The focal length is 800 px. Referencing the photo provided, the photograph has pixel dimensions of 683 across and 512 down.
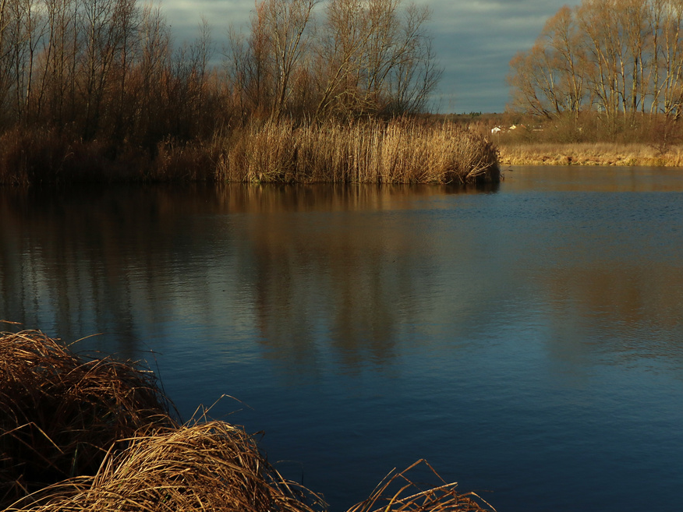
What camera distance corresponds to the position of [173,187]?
25.0m

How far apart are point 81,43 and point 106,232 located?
793 inches

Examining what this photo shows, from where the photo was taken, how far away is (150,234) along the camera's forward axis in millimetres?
13029

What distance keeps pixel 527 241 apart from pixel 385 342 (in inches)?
241

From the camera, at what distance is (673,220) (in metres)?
14.0

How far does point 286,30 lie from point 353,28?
10.8ft

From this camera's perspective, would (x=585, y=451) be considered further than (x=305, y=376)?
No

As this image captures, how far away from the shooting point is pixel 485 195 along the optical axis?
2080 centimetres

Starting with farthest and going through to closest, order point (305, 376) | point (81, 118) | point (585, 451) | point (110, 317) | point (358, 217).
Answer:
point (81, 118)
point (358, 217)
point (110, 317)
point (305, 376)
point (585, 451)

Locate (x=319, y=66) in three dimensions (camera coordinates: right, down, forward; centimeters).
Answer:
(-89, -773, 3234)

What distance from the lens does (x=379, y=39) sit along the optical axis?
3089 cm

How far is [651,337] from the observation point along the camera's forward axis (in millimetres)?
6103

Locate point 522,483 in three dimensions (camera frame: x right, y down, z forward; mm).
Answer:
(814, 1018, 3570)

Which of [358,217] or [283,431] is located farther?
[358,217]

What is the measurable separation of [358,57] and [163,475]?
2944 centimetres

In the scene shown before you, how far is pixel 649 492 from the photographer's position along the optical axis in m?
3.46

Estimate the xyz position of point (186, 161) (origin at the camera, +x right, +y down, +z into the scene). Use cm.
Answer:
(-526, -323, 2745)

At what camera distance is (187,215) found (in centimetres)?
1607

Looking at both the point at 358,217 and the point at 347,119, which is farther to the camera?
the point at 347,119

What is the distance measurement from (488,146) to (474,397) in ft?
75.7

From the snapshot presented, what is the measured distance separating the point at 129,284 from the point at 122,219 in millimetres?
7204

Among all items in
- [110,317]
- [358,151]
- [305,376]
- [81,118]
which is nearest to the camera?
[305,376]

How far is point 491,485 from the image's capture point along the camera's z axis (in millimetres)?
3555
